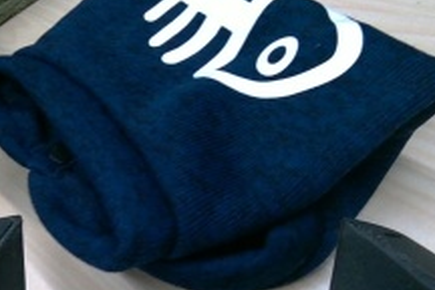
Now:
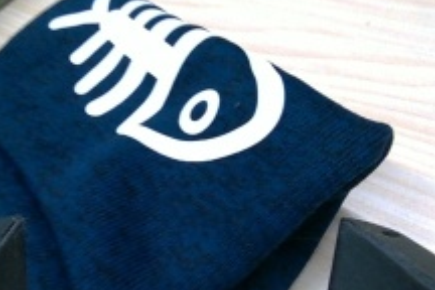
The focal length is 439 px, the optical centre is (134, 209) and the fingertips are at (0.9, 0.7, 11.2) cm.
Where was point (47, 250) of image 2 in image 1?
[137, 166]
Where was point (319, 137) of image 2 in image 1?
[398, 70]
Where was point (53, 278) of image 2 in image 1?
[147, 187]
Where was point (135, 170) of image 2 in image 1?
[218, 103]
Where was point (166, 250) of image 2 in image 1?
[249, 170]
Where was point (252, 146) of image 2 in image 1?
[333, 79]
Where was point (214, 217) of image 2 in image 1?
[296, 141]
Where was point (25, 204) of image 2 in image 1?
[112, 130]
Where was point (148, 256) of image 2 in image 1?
[232, 174]
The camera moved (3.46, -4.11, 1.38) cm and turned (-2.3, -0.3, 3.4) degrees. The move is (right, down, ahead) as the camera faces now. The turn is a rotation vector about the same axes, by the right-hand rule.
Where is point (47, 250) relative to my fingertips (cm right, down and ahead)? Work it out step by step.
Match in image 1: (137, 166)
Lens distortion: small
With the camera's turn undone = (137, 166) rotated by (2.3, 0.3, -3.4) degrees = (136, 148)
Shift in y = 148 − 250 = -102 px
Pixels from centre = 148 − 209 = -61 px
Depth = (focal length × move down − pixels from centre × move ahead) / shift = (439 × (-4.11) − (-61) × 1.38) / (-102) = (-1804.29 − (-84.18)) / (-102) = -1720.11 / (-102) = 16.9 cm
Right of the camera = (x − centre x) × depth / focal length = (47 − 134) × 16.9 / 439 = -3.3 cm
Down from the camera = (y − centre y) × depth / focal length = (250 − 209) × 16.9 / 439 = 1.6 cm
Offset = (right, down, depth) − fingertips = (-3.3, 1.6, 16.9) − (0.9, 0.7, 11.2) = (-4.2, 0.9, 5.7) cm
If I closed now, would that point be between the fingertips? no
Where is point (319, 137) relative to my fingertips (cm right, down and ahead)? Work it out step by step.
Match in image 1: (398, 70)
Lens distortion: small
With the camera's turn undone = (398, 70) rotated by (2.3, 0.3, -3.4) degrees = (396, 34)
Shift in y = 34 − 137 = -103 px
Pixels from centre = 34 − 209 = -175 px
Depth = (focal length × move down − pixels from centre × move ahead) / shift = (439 × (-4.11) − (-175) × 1.38) / (-103) = (-1804.29 − (-241.5)) / (-103) = -1562.79 / (-103) = 15.2 cm
Right of the camera = (x − centre x) × depth / focal length = (319 − 134) × 15.2 / 439 = 6.4 cm
Down from the camera = (y − centre y) × depth / focal length = (137 − 209) × 15.2 / 439 = -2.5 cm
Offset = (right, down, depth) − fingertips = (6.4, -2.5, 15.2) − (0.9, 0.7, 11.2) = (5.5, -3.2, 4.0) cm
If I closed now, would that point be between the fingertips? no
